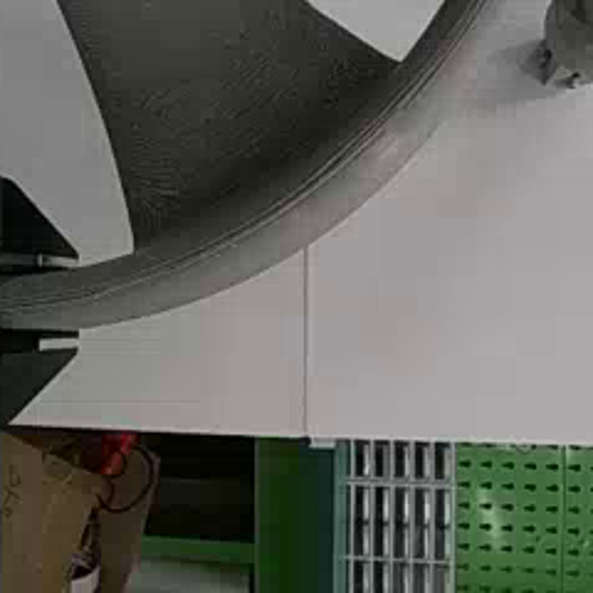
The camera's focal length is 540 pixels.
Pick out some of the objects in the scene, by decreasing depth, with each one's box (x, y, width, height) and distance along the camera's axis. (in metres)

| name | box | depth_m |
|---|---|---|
| metal grate | [346, 440, 109, 153] | 1.115 |
| red plastic object | [99, 432, 39, 45] | 0.890 |
| cardboard box | [0, 432, 158, 161] | 0.780 |

